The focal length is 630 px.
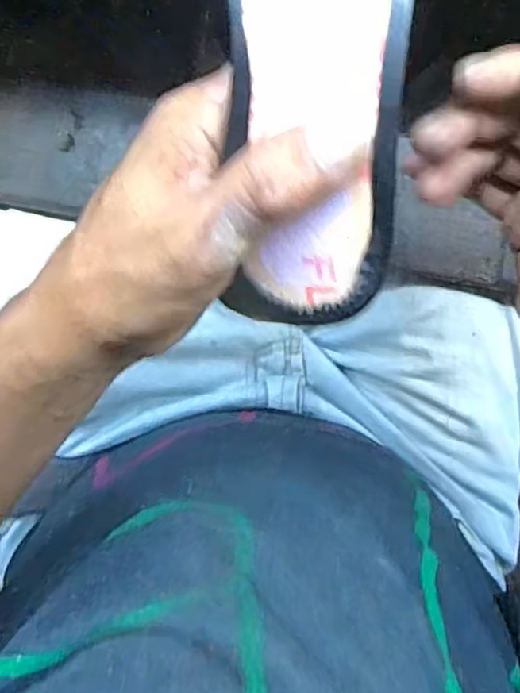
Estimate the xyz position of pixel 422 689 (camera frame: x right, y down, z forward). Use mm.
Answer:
(70, 135, 300)

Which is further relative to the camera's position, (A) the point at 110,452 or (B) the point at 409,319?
(A) the point at 110,452

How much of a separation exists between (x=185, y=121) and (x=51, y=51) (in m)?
0.242

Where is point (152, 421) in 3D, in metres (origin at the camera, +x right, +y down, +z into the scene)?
(-0.068, 0.042, 0.448)

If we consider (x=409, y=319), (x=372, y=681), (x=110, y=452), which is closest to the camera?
(x=372, y=681)

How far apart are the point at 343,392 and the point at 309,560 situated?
0.149m

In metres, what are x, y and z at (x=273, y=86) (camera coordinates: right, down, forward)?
(0.004, -0.085, 0.191)

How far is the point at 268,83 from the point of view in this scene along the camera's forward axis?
190mm

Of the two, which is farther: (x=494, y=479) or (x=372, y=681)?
(x=494, y=479)

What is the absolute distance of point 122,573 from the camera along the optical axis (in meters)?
0.324

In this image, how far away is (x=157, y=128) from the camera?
200 millimetres

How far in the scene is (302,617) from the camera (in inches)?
12.18

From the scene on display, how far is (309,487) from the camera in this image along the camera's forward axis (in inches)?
14.11

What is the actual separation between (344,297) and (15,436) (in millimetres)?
133

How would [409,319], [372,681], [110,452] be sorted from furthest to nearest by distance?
[110,452] → [409,319] → [372,681]

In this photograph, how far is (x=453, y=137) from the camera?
0.749 feet

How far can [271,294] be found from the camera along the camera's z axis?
223 mm

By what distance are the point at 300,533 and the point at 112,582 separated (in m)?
0.087

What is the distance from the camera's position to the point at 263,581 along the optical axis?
1.042 feet

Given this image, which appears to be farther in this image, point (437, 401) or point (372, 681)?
point (437, 401)

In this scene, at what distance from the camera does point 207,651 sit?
0.301m

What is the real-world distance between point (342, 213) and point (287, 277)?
0.031m

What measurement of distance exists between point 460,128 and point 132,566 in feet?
0.796
